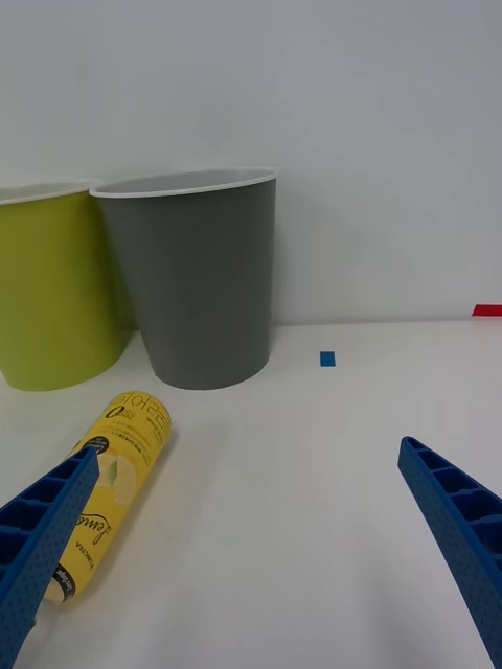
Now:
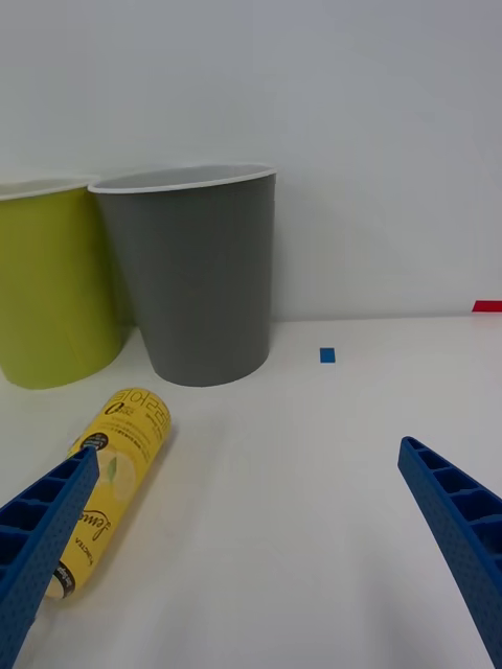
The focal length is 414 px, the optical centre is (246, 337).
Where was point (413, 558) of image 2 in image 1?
[414, 563]
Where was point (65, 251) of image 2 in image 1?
[66, 255]
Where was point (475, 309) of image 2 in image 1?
[475, 314]
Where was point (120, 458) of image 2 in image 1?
[121, 461]
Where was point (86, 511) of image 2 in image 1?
[86, 515]
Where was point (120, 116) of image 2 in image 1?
[122, 121]
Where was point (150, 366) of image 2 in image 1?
[150, 369]
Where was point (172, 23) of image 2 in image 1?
[174, 29]
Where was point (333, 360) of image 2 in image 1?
[333, 363]
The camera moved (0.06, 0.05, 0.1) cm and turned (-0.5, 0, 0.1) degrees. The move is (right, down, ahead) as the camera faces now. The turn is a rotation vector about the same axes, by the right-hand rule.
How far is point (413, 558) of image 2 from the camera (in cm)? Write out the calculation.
In image 1: (414, 563)
Lens distortion: small
With the camera's turn undone = (414, 563) rotated by (0.5, 0, -0.1) degrees = (414, 558)
Parallax in x = 414 - 413 = 1 px, too small to triangulate
Estimated depth ≈ 28.0 cm
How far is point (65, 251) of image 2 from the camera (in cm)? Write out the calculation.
In image 1: (66, 255)
Lens distortion: small
With the camera's turn undone = (66, 255) rotated by (0.5, 0, -0.1) degrees = (66, 252)
Parallax in x = 66 - 65 = 1 px, too small to triangulate
Estimated depth ≈ 44.5 cm
